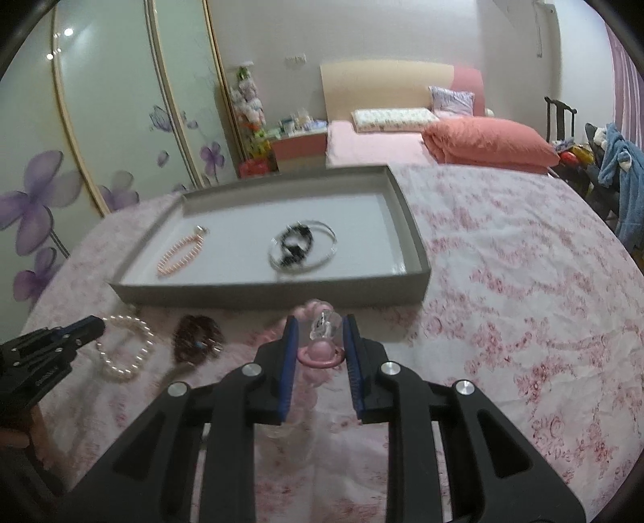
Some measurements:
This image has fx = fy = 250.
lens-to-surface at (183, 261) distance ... 26.2 centimetres
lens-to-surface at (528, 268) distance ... 18.5 centimetres
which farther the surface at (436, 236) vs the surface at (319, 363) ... the surface at (436, 236)
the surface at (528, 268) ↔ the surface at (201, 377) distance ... 31.3 centimetres
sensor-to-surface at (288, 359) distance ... 8.7 centimetres
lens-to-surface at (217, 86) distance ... 164.6 centimetres
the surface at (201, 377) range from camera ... 15.9 centimetres
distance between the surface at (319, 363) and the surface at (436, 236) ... 19.6 centimetres
